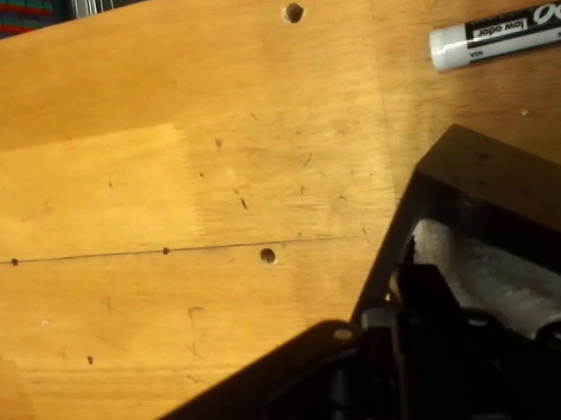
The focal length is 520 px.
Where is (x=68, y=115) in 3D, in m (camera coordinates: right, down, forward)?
(-0.130, -0.058, 0.337)

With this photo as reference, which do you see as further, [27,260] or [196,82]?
[27,260]

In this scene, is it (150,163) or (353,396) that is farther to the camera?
(150,163)

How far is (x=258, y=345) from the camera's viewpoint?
32.6cm

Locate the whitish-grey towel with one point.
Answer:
[525,287]

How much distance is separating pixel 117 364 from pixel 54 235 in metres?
0.100

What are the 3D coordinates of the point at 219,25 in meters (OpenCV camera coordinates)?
(-0.032, -0.098, 0.285)

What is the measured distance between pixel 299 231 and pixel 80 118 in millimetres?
154

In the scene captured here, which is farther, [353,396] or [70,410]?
[70,410]

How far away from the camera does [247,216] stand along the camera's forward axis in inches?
12.06

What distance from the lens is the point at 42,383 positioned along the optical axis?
408 millimetres

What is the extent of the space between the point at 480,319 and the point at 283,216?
7.14 inches

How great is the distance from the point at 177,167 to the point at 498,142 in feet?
0.591

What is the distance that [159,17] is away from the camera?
0.976ft

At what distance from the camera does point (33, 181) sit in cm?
36.1

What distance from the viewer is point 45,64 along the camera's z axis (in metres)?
0.334

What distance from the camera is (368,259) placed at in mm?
284

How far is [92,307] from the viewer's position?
0.369 m
